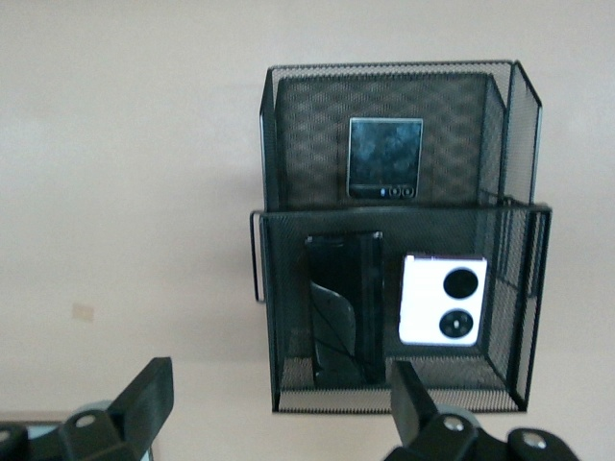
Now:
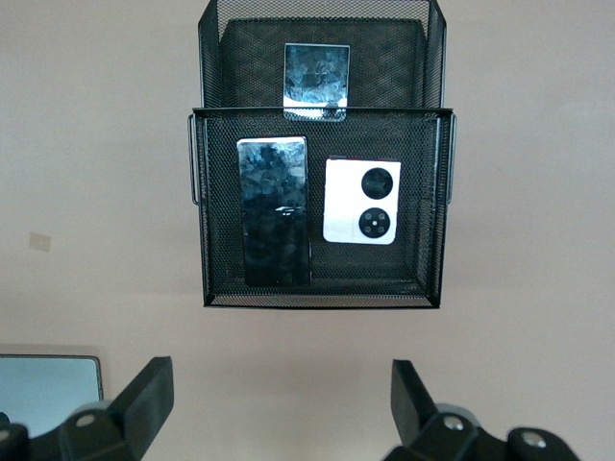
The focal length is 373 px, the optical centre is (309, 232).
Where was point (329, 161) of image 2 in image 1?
[408, 261]
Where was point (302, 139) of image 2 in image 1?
[376, 236]
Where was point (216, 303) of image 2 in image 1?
[284, 408]
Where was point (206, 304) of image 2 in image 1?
[274, 410]
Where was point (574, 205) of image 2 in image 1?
out of view
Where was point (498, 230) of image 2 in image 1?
[568, 293]
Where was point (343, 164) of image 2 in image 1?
[424, 265]
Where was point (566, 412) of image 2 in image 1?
out of view
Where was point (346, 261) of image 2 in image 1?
hidden
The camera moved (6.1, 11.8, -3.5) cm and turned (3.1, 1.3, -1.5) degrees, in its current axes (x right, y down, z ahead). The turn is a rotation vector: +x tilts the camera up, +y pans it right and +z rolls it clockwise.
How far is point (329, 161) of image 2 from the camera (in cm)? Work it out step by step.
In image 1: (408, 261)
Lens distortion: small
Without the rotation = (408, 261) rotated by (-3.1, -1.3, 1.5) degrees = (398, 284)
Shift in y = 284 - 161 = 123 px
Pixels from centre = 284 - 232 = 52 px
Depth = (focal length * move down - pixels from centre * move ahead) / shift = (373 * 11.8 - 52 * (-3.5)) / 123 = (4401.4 - (-182)) / 123 = 4583.4 / 123 = 37.3 cm
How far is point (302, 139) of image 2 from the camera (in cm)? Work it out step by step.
In image 1: (376, 236)
Lens distortion: small
Without the rotation = (376, 236) rotated by (-3.1, -1.3, 1.5) degrees = (367, 258)
Shift in y = 258 - 139 = 119 px
Pixels from centre = 258 - 232 = 26 px
Depth = (focal length * move down - pixels from centre * move ahead) / shift = (373 * 11.8 - 26 * (-3.5)) / 119 = (4401.4 - (-91)) / 119 = 4492.4 / 119 = 37.8 cm
